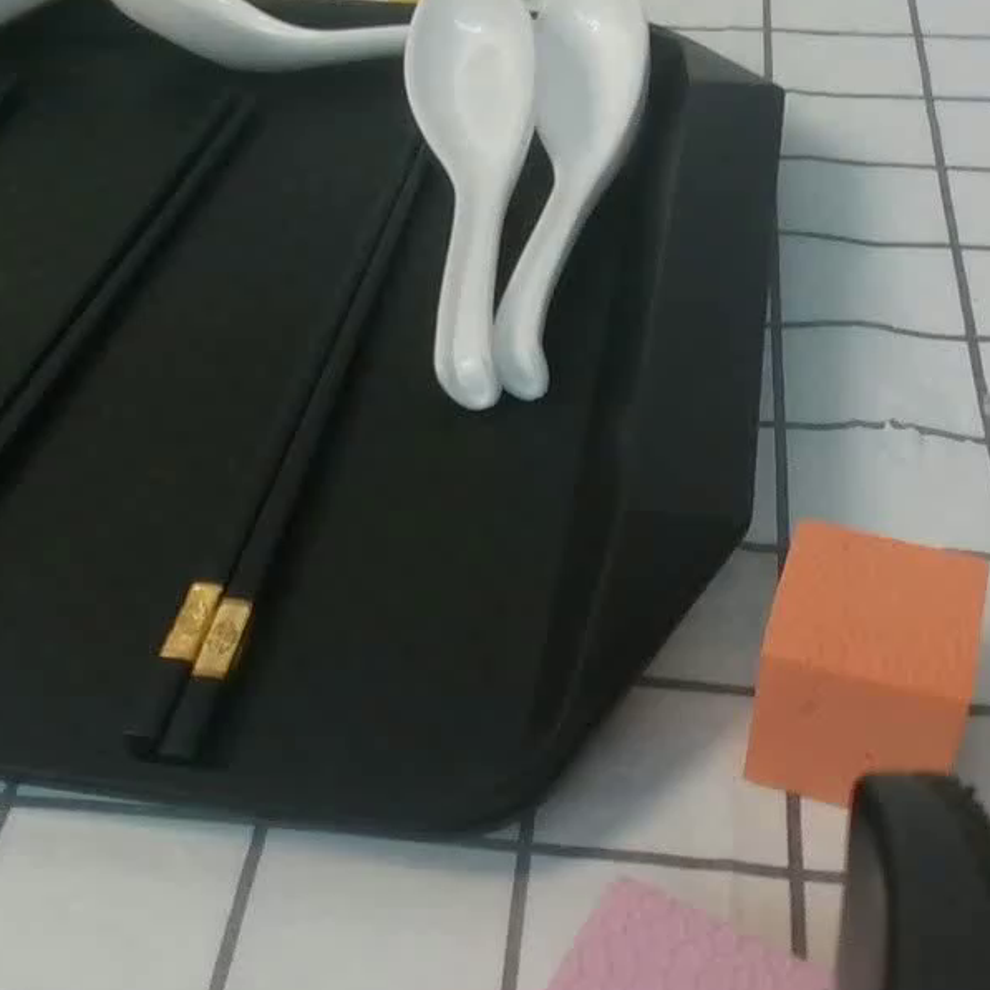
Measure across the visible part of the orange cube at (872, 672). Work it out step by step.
True size ≈ 3.6 cm
Endpoints: (762, 649), (973, 694)
Apparent size = √((973 − 762)² + (694 − 649)²) = 216 px
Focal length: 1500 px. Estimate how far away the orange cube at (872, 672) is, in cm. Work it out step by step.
Depth = focal length × true size ÷ apparent size = 1500 × 3.6 ÷ 216 = 25.0 cm
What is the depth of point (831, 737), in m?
0.270
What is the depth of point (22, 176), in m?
0.465
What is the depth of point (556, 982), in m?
0.243
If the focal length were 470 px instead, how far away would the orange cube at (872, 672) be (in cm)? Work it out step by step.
Depth = focal length × true size ÷ apparent size = 470 × 3.6 ÷ 216 = 7.8 cm
